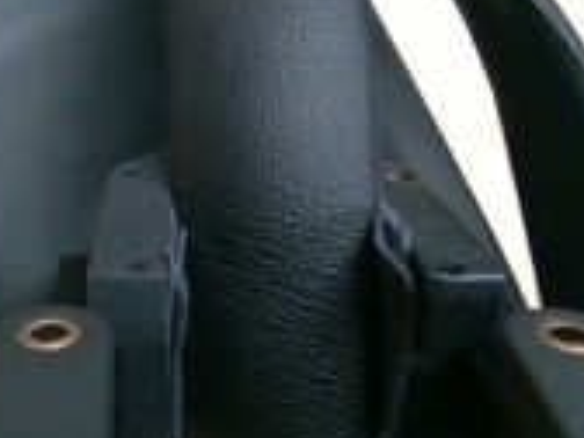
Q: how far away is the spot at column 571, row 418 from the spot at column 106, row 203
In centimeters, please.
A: 5.4 cm.
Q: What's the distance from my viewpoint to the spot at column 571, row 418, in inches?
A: 2.6 in.
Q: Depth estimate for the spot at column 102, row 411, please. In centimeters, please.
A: 6.1 cm.
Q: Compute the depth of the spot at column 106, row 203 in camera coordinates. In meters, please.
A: 0.089 m.
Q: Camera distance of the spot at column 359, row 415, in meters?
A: 0.090 m.
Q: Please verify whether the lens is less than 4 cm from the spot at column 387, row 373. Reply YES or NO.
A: NO.
